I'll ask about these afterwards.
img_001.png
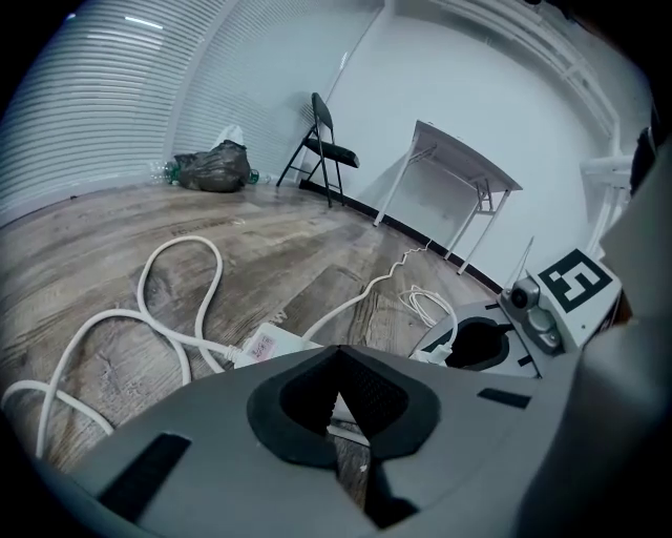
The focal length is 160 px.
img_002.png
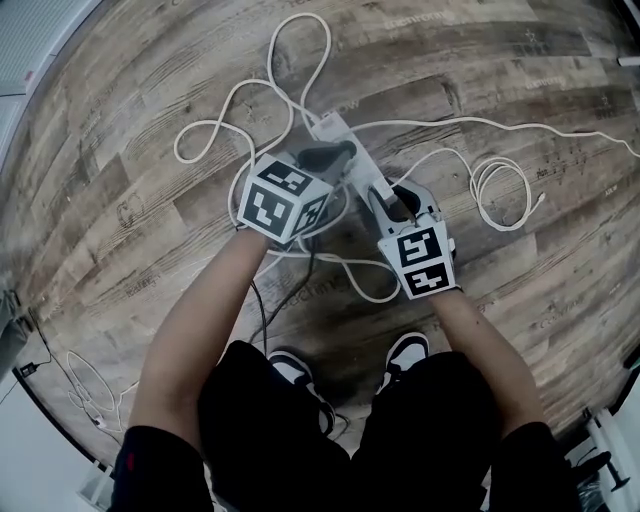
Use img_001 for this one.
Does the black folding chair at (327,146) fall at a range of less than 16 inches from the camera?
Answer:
no
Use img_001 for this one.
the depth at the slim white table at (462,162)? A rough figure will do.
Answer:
33 inches
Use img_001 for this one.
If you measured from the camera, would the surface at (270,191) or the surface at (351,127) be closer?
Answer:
the surface at (270,191)
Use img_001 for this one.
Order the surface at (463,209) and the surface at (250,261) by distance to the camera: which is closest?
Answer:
the surface at (250,261)
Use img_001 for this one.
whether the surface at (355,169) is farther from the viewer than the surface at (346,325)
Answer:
yes
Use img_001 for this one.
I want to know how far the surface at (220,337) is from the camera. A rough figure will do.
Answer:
5 inches
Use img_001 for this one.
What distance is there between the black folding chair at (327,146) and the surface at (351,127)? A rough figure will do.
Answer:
25 inches
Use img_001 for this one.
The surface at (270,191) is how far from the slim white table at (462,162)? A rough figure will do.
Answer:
52 inches
